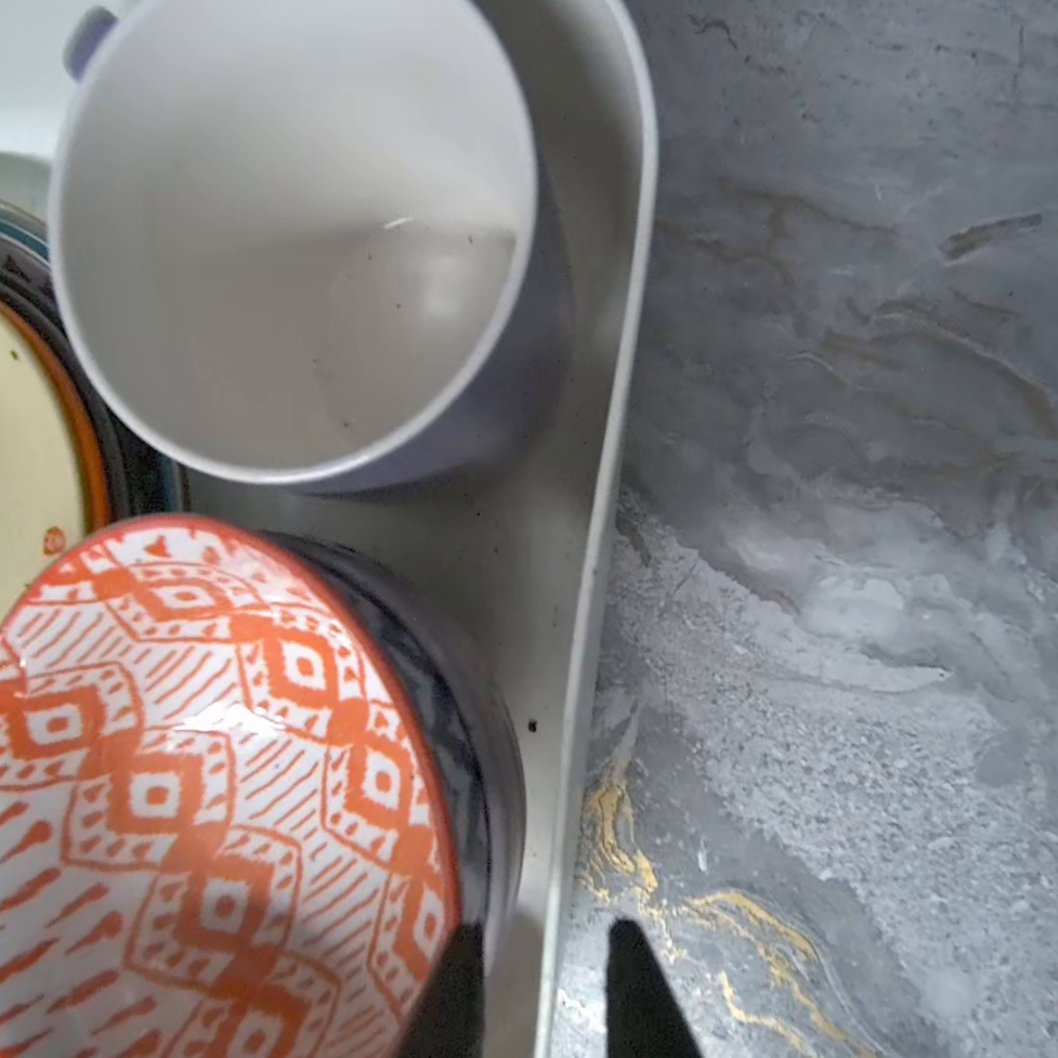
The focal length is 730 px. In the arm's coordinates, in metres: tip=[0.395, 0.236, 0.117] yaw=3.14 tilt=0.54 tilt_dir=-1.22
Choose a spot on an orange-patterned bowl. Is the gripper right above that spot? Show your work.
Orange-patterned bowl: at (201, 823)
Going straight down, the gripper lands at: (614, 761)
Error right in the picture ≈ -0.088 m
Error up in the picture ≈ -0.005 m
Picture right, in the arm's axes = (cos(yaw), sin(yaw)) = (cos(3.14), sin(3.14)) = (-1.000, 0.002)
Picture up, in the arm's axes = (-sin(yaw), cos(yaw)) = (-0.002, -1.000)
Move = error right × picture right + error up × picture up = -0.088 × (-1.000, 0.002) + (-0.005) × (-0.002, -1.000) = (0.088, 0.005) m
New position = tip + move = (0.395, 0.236) + (0.088, 0.005) = (0.483, 0.241) m
Distance to move = √(0.088² + 0.005²) = 0.088 m
Lined up (within 0.02 m)? 0.088 ≥ 0.02, so no
